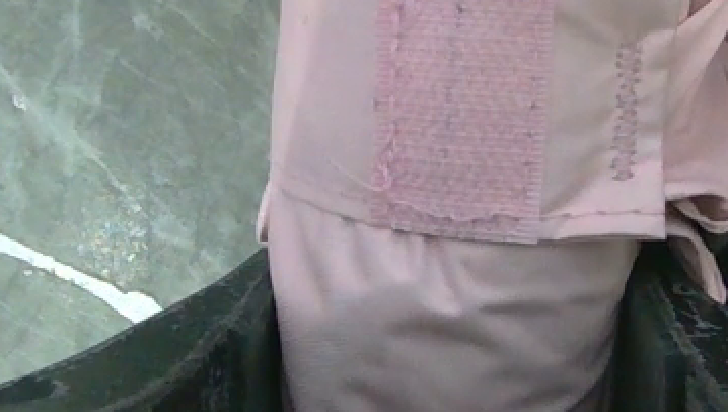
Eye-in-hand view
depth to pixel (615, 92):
9.1 cm
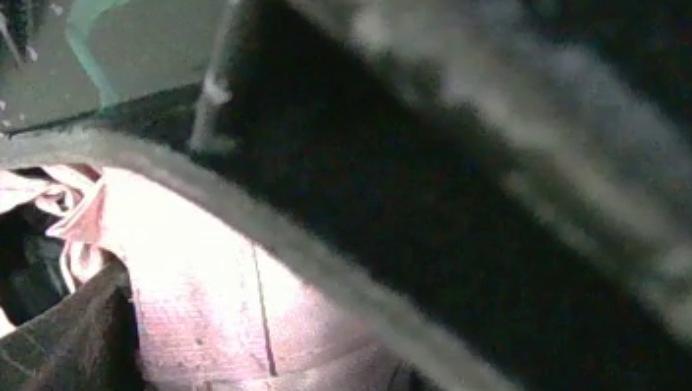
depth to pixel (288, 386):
11.1 cm
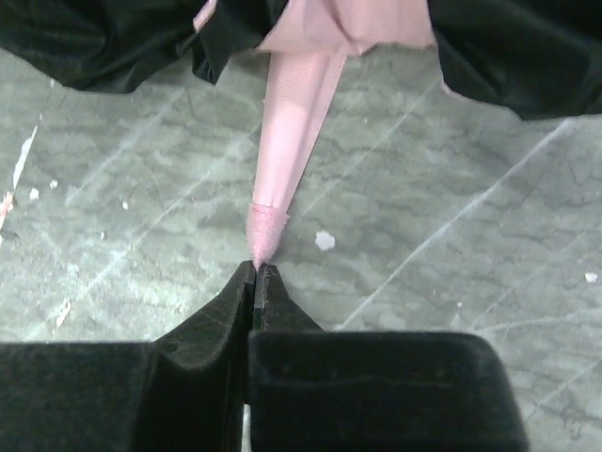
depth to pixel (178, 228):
15.1 cm
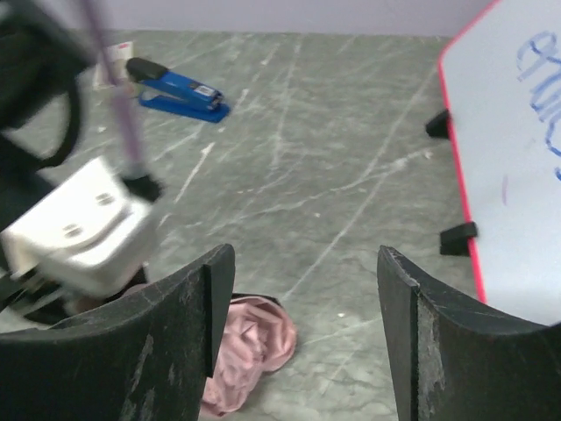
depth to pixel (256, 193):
41.9 cm
